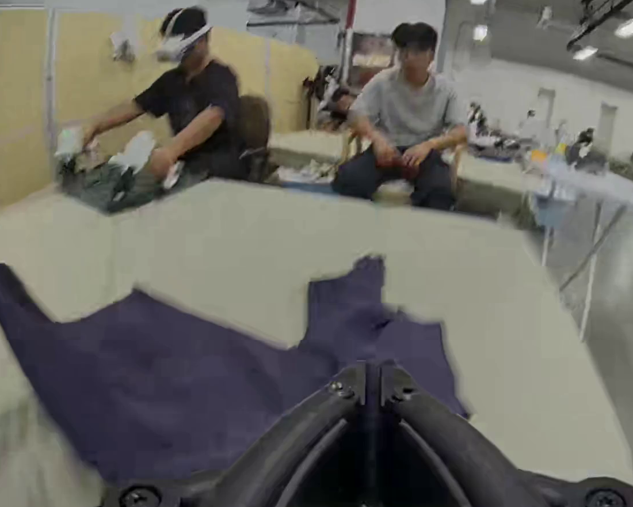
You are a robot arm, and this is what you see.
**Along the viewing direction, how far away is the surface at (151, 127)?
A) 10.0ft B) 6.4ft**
B

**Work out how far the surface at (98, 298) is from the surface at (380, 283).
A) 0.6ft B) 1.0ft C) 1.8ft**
C

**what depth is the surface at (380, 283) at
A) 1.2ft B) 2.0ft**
B

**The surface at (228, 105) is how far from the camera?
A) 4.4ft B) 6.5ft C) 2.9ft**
A

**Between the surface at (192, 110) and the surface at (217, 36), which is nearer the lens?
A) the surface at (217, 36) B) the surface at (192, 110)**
B

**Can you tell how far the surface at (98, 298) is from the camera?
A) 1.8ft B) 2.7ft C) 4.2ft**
A

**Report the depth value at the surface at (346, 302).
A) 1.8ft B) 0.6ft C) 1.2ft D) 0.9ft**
A

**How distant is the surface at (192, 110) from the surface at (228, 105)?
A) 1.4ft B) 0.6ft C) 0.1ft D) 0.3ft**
B

